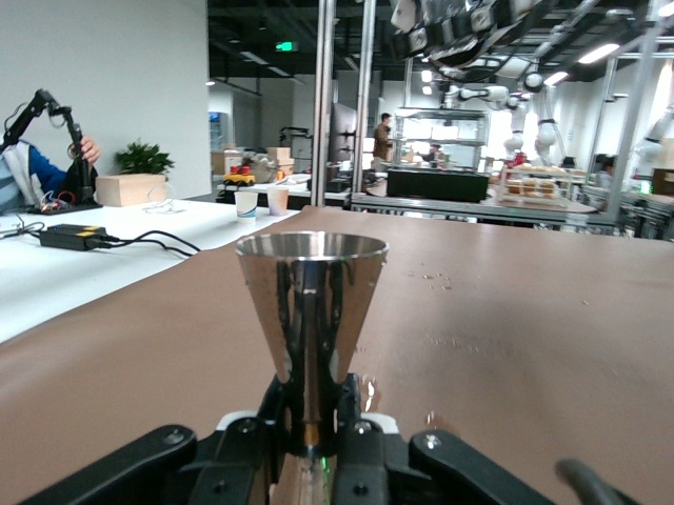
In this photo, of point (x=537, y=290) and the metal cup located at (x=311, y=306), the one closer to the camera is the metal cup located at (x=311, y=306).
Seen from the camera, point (x=626, y=295) lies at a depth of 68.9 cm.
distance from point (x=541, y=355) to the metal cup located at (x=311, y=306) is roughly 44.0 cm
